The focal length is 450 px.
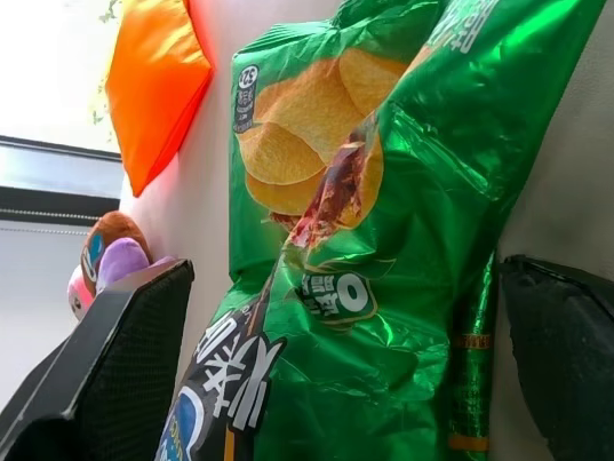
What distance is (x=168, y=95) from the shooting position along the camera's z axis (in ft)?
0.982

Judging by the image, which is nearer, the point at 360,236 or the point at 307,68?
the point at 360,236

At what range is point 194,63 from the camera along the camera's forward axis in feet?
0.931

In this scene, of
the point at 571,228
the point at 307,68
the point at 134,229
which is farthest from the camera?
the point at 134,229

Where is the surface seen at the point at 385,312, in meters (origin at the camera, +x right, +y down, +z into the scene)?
(0.015, 0.015, 0.085)

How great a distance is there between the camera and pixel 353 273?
8.6 centimetres

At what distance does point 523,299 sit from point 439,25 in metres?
0.055

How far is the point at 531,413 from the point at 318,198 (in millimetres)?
60

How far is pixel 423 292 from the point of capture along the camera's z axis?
3.31 inches

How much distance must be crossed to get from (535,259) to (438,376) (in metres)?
0.033

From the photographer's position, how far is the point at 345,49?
0.114 m

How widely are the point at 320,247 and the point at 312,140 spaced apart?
0.135ft

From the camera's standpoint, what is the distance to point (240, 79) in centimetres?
14.3

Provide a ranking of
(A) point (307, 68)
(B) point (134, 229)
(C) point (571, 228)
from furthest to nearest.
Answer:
(B) point (134, 229) → (A) point (307, 68) → (C) point (571, 228)

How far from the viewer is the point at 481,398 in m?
0.095

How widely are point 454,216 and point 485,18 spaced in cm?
3.4

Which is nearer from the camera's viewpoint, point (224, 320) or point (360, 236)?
point (360, 236)

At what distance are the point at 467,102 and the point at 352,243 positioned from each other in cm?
3.2

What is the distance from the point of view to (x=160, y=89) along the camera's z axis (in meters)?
0.302

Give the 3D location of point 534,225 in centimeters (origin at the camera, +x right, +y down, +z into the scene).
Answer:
(4.7, -0.1, 9.4)

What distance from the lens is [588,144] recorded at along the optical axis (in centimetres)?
8.6

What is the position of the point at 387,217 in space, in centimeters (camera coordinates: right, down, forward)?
(1.5, -0.2, 8.4)

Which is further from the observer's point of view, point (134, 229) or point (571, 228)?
point (134, 229)
